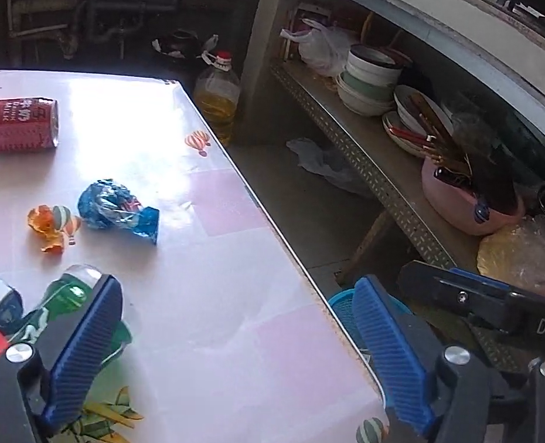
[INFO] camera proximity the surface at column 254, row 161 vs the surface at column 350, row 405: The surface at column 350, row 405
[INFO] the surface at column 247, row 301 depth value: 32 cm
[INFO] sensor-to-surface at column 223, row 31 distance: 144 cm
[INFO] the surface at column 251, row 50 camera distance: 113 cm
[INFO] Distance (the surface at column 251, row 50, the surface at column 110, row 391): 114 cm
[INFO] straight-line distance the surface at column 254, row 161 to the surface at column 527, row 90: 97 cm
[INFO] camera range to the surface at column 110, row 391: 23 cm
[INFO] the surface at column 223, row 31 to the surface at column 247, row 301 dist: 145 cm
